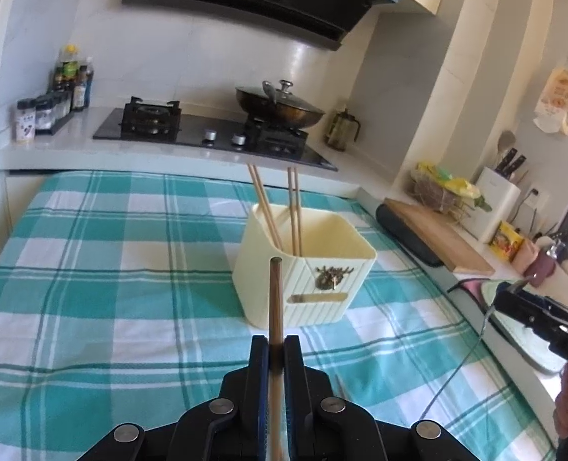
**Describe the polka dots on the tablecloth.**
No polka dots; it's checked.

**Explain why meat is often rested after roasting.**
Resting lets the juices settle back through the meat, so less is lost when it is carved.

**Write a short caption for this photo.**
Robot gripper holding a stick in a kitchen

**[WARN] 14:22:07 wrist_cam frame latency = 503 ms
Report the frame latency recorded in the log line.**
503 ms

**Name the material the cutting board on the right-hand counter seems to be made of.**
Wood

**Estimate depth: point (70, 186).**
54.6 cm

